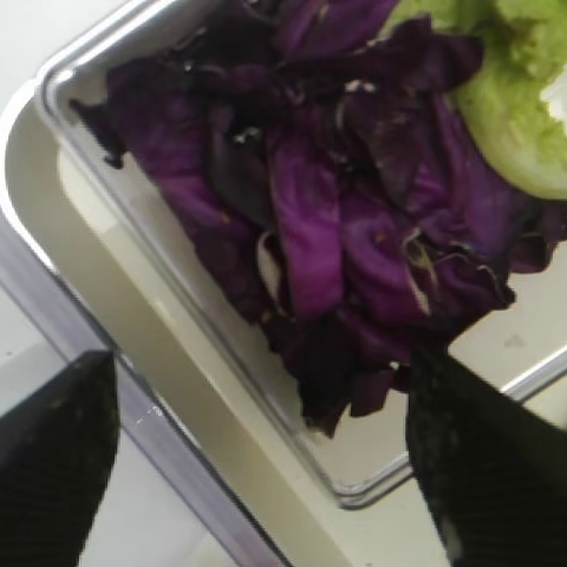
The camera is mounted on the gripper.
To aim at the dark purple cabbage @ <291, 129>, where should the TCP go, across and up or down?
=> 0.8 cm to the right, 4.5 cm up
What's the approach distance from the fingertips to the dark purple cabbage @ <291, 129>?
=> 5.3 cm
